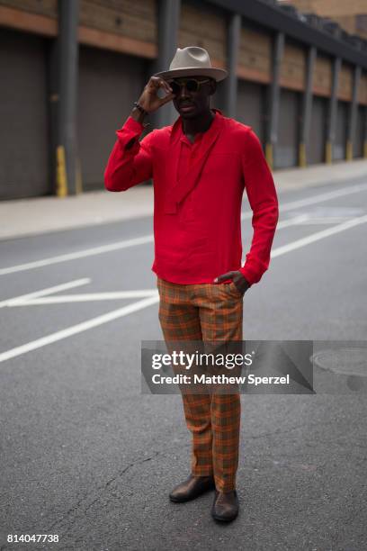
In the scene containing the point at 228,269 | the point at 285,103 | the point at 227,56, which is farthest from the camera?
the point at 285,103

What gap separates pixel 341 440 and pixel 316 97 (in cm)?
4283

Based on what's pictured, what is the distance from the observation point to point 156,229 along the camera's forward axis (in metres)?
3.21

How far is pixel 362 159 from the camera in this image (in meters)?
53.5

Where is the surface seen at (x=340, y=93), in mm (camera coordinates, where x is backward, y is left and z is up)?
(-47594, -11118, 12901)

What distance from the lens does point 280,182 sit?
2908cm

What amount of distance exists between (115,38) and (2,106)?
5.52 metres

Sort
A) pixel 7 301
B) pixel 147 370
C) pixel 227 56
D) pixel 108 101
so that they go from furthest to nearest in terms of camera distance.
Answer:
pixel 227 56, pixel 108 101, pixel 7 301, pixel 147 370

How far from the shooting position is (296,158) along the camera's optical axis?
135 ft

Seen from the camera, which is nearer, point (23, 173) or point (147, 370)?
point (147, 370)

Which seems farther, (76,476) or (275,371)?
(275,371)

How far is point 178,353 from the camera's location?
10.8 ft

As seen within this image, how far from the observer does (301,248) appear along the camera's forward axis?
11617 millimetres

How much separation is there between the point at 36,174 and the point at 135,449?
61.2 ft

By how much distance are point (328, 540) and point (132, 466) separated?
118 centimetres

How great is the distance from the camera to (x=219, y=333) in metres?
3.09

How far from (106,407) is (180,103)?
7.71ft

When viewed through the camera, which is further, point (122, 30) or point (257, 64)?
point (257, 64)

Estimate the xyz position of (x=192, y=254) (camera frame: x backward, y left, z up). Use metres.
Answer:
(-3.07, -0.04, 0.10)

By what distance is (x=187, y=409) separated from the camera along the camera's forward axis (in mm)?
3383

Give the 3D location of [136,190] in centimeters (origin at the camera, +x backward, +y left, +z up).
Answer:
(-2562, 180, 324)

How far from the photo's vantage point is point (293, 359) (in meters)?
5.75

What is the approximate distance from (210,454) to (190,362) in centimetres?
51
